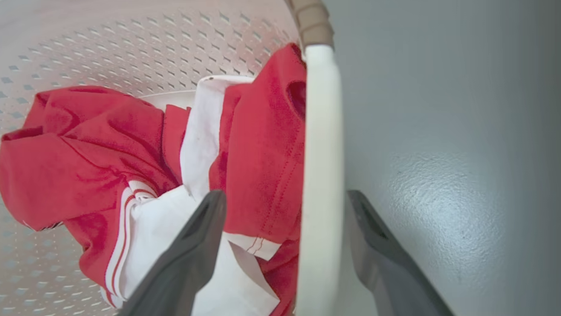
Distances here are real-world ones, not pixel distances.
1. What's the as-the-crow-flies distance from point (34, 46) to point (500, 23)?
14.3 inches
2. Between point (91, 171) and point (434, 171), which is at greater depth?
Point (434, 171)
3. From the camera, how far is point (34, 46)?
8.4 inches
4. closest to cam between point (35, 215) and point (500, 23)?
Point (35, 215)
